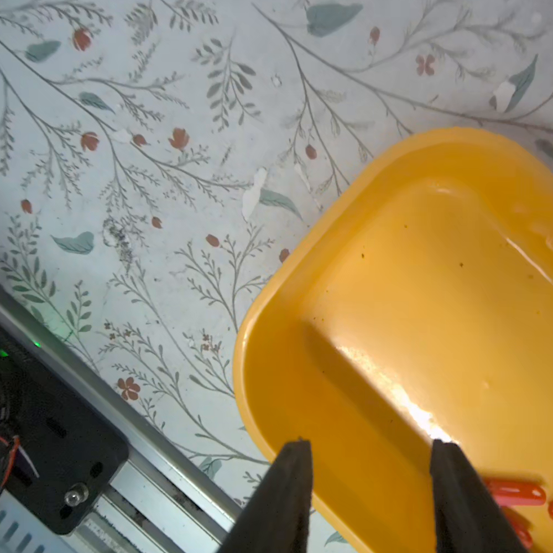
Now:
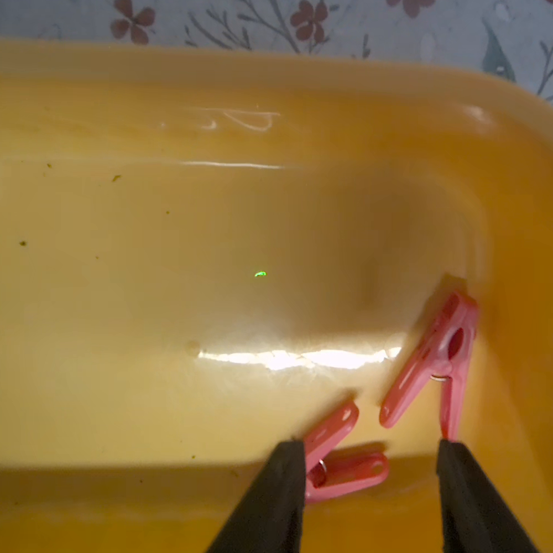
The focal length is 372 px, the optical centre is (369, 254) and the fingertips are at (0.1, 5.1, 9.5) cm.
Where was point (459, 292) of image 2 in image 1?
out of view
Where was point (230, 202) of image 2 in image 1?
out of view
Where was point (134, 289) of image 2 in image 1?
[488, 330]
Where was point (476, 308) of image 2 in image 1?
out of view
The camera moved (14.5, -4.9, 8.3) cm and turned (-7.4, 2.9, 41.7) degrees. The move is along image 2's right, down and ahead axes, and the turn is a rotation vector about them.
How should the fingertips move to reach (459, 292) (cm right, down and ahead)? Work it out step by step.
Same point in image 1: out of view, so can't triangulate
Depth ≈ 14.3 cm
Right of the camera = (x - centre x) * depth / focal length = (459 - 369) * 14.3 / 372 = 3.5 cm
Down from the camera = (y - centre y) * depth / focal length = (292 - 254) * 14.3 / 372 = 1.5 cm
From the fingertips = (right, down, depth) - fingertips = (3.5, 1.5, 14.3) - (0.1, 5.1, 9.5) = (3.4, -3.6, 4.8) cm
Between the fingers? no
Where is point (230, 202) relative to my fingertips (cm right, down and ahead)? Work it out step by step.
Same point in image 1: out of view, so can't triangulate
Depth ≈ 13.2 cm
Right of the camera = (x - centre x) * depth / focal length = (230 - 369) * 13.2 / 372 = -4.9 cm
Down from the camera = (y - centre y) * depth / focal length = (202 - 254) * 13.2 / 372 = -1.8 cm
From the fingertips = (right, down, depth) - fingertips = (-4.9, -1.8, 13.2) - (0.1, 5.1, 9.5) = (-5.0, -6.9, 3.7) cm
Between the fingers? no
